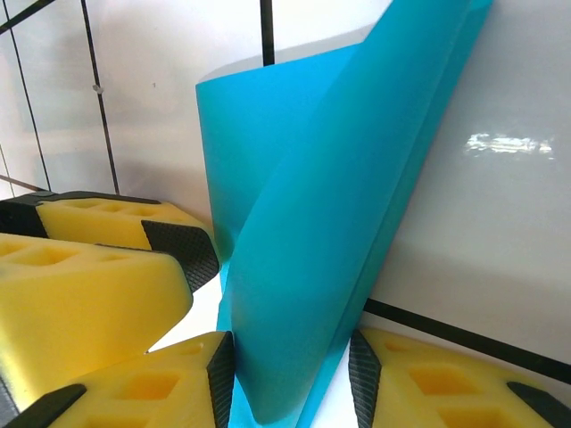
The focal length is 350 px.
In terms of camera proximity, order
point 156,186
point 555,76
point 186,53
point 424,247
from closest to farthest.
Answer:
point 555,76 < point 424,247 < point 186,53 < point 156,186

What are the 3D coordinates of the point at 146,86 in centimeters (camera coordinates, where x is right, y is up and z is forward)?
(-5.0, 4.7, 12.6)

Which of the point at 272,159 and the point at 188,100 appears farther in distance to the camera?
the point at 188,100

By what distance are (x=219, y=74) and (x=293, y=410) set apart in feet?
0.324

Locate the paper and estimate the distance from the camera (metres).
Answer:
(321, 224), 0.068 metres

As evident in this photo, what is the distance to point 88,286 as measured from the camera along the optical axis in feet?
0.238

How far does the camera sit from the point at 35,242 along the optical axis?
85 mm

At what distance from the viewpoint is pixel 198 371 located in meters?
0.068

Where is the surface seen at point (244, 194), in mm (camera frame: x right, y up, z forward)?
(-11, 6, 99)

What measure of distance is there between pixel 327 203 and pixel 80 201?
0.327ft

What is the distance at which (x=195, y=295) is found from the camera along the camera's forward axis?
0.463 feet

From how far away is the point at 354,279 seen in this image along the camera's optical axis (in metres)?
0.078

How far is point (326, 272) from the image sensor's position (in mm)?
73

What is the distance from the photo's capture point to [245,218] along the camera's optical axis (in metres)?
0.102

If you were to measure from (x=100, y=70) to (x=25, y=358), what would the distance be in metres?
0.122

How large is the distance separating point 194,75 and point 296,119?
46 millimetres

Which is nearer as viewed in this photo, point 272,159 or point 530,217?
point 530,217

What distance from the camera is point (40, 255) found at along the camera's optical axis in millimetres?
81
